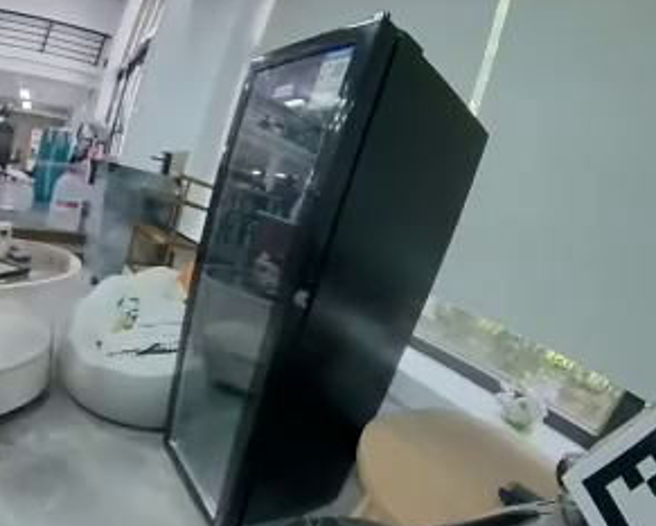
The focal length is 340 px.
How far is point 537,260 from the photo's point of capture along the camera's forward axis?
99.7 centimetres

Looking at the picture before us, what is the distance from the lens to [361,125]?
1.638ft

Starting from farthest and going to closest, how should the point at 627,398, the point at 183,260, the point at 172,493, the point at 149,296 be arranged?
the point at 183,260 → the point at 149,296 → the point at 627,398 → the point at 172,493

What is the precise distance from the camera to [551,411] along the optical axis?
0.94 m

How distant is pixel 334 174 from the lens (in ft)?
1.63

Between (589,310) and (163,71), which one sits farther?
(163,71)

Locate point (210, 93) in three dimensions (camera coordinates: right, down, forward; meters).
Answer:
(-0.782, -1.200, 2.293)

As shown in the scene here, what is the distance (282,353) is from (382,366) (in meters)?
0.30

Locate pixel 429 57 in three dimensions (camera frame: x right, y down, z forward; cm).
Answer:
(41.7, -87.1, 138.1)

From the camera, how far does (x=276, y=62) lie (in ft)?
2.17

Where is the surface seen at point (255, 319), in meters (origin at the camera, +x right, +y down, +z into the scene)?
(-0.123, 0.093, 0.568)

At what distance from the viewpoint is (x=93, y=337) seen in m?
1.02

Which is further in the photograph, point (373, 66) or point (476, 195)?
point (476, 195)

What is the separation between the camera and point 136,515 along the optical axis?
0.57 meters

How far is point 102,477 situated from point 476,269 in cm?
127.9

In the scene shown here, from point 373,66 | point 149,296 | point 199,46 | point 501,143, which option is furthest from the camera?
point 199,46

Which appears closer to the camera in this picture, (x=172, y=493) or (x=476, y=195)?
(x=172, y=493)

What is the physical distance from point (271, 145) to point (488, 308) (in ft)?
2.78

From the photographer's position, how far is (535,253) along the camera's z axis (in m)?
1.01

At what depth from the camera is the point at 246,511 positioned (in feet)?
1.87

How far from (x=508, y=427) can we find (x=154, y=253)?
2171 millimetres

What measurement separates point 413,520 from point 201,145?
2.52 meters

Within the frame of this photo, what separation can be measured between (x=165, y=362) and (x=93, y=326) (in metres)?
0.43
